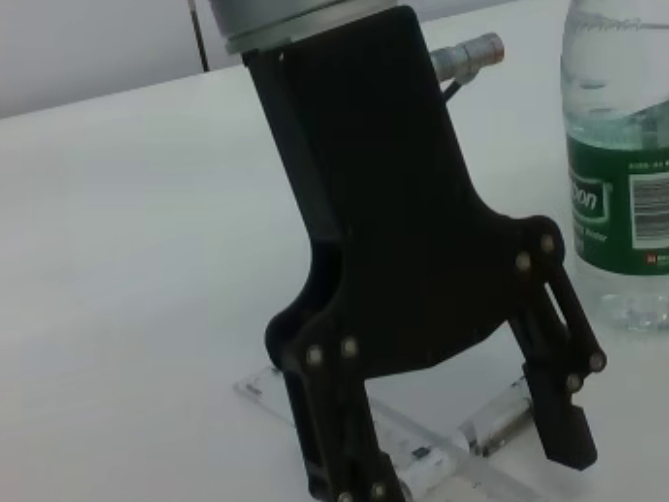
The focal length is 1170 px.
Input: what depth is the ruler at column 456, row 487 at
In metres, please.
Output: about 0.393 m
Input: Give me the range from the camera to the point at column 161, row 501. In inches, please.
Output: about 16.4 in
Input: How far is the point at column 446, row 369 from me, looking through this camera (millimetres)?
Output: about 463 mm
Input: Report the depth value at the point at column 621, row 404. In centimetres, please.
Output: about 42.3 cm
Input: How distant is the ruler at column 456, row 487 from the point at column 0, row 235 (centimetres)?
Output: about 34.8 cm
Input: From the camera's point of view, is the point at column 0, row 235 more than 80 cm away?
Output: no
